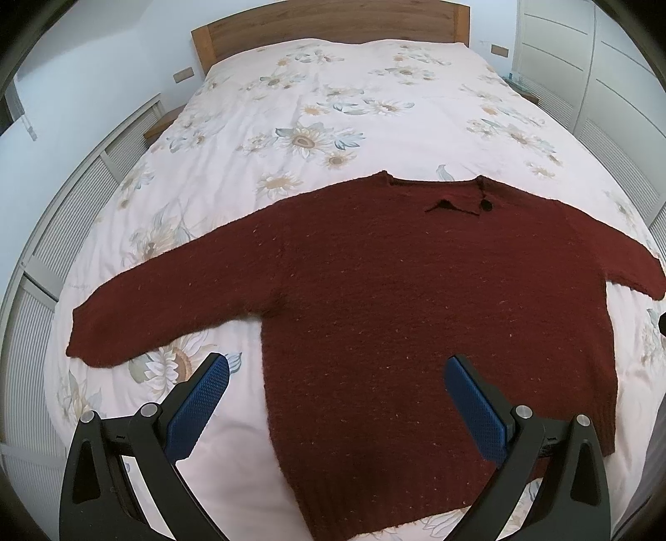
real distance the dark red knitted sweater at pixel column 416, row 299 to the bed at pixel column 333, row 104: 60 cm
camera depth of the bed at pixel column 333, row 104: 57 cm
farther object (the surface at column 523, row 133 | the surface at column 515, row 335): The surface at column 523, row 133
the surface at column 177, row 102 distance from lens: 133 cm
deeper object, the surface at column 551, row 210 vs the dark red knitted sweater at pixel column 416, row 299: The surface at column 551, row 210
